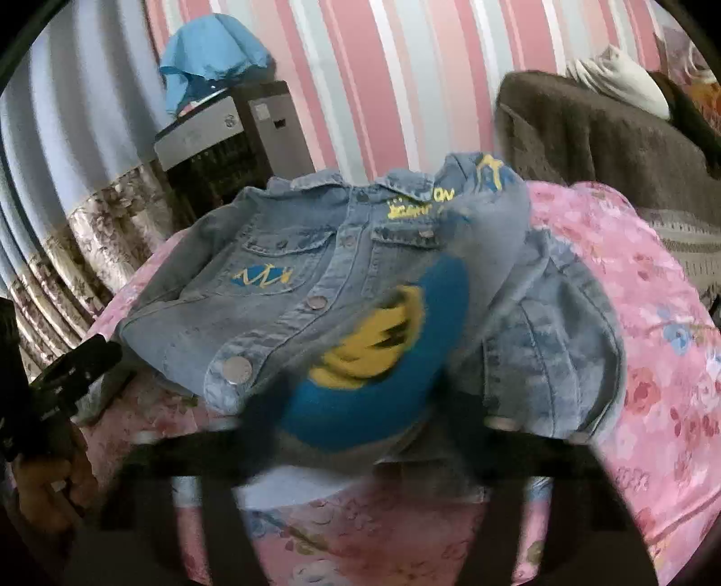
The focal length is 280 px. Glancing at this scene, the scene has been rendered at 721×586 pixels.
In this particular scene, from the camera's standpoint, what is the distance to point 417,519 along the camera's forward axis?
0.364 feet

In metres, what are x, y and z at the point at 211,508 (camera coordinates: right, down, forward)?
(-0.033, 0.047, 0.041)

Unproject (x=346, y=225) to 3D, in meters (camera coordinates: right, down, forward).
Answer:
(-0.019, -0.089, 0.343)

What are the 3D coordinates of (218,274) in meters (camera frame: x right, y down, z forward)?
(-0.189, -0.029, 0.333)

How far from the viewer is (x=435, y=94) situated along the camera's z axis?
0.648 metres

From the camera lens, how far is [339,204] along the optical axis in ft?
1.189

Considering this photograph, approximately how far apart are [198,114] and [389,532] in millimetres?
835

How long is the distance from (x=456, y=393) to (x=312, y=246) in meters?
0.283

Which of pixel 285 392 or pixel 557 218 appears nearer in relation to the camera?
pixel 285 392

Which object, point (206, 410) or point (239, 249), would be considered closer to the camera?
point (206, 410)

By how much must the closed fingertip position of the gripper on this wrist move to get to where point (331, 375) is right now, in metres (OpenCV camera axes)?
(-0.012, -0.008, -0.031)

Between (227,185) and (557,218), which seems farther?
(227,185)

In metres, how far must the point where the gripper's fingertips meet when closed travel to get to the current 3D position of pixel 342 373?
0.033

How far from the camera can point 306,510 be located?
126mm

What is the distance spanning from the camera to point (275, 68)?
2.154 feet

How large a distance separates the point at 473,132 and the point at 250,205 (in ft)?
2.327

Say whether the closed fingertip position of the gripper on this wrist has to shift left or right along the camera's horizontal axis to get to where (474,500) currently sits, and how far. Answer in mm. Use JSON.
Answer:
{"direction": "right", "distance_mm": 60}

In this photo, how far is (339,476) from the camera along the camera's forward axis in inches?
3.63

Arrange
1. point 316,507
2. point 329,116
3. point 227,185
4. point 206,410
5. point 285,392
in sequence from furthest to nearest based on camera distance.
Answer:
point 329,116, point 227,185, point 206,410, point 316,507, point 285,392

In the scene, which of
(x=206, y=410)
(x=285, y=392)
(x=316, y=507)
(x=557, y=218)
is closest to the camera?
(x=285, y=392)

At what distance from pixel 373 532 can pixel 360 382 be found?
98mm

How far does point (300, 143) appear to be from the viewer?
81.3 centimetres

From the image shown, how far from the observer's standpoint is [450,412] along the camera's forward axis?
8.3 cm

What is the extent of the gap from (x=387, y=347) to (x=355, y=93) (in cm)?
88.0

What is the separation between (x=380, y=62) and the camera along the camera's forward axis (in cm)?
60.7

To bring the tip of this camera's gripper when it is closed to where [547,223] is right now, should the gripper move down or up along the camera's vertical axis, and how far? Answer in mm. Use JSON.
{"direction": "up", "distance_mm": 124}

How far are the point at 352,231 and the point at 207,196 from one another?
2.113 feet
